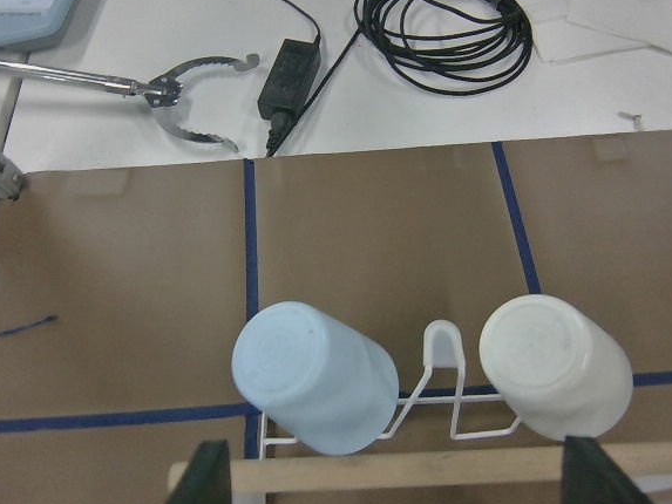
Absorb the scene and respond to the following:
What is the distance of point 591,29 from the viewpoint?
0.684 m

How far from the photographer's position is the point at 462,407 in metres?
0.411

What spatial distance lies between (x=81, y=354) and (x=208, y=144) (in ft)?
0.919

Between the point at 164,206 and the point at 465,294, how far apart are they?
0.280m

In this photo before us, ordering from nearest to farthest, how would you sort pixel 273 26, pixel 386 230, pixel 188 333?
pixel 188 333 → pixel 386 230 → pixel 273 26

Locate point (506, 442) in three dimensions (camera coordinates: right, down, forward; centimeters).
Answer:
(12.5, 14.0, 39.7)

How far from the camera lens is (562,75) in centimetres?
65.2

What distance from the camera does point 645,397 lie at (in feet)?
1.330

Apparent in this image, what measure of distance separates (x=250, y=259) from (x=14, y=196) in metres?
0.230

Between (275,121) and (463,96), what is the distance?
225mm

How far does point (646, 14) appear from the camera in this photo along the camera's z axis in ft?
2.266

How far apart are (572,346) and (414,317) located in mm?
181

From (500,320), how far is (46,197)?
43.0cm

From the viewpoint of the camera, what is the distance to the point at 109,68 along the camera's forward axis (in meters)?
0.689

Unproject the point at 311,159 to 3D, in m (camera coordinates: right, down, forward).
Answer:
(-0.023, -0.087, 0.519)

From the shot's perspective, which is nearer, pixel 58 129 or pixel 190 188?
pixel 190 188

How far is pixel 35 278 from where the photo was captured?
0.478 m

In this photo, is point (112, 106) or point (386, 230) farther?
point (112, 106)

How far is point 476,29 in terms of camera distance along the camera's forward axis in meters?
0.689

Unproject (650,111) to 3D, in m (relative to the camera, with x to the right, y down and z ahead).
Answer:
(0.365, -0.163, 0.621)

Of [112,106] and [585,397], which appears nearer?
[585,397]

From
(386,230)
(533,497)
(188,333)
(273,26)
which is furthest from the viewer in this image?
(273,26)

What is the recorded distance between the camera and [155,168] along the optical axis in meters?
0.524
